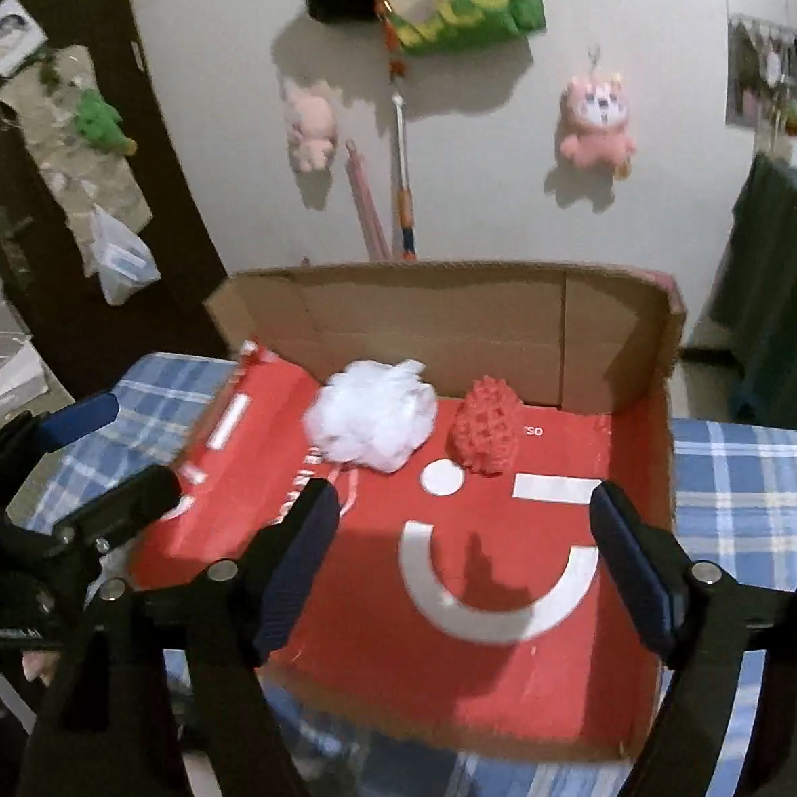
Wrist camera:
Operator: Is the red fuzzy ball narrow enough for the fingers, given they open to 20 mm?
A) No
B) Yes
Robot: A
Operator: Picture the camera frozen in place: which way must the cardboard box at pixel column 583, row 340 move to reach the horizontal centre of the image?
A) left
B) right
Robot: A
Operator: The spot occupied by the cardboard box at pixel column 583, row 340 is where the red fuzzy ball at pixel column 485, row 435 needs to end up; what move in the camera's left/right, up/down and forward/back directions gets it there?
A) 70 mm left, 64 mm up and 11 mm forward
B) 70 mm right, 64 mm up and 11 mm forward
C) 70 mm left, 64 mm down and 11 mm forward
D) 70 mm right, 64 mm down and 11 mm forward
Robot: B
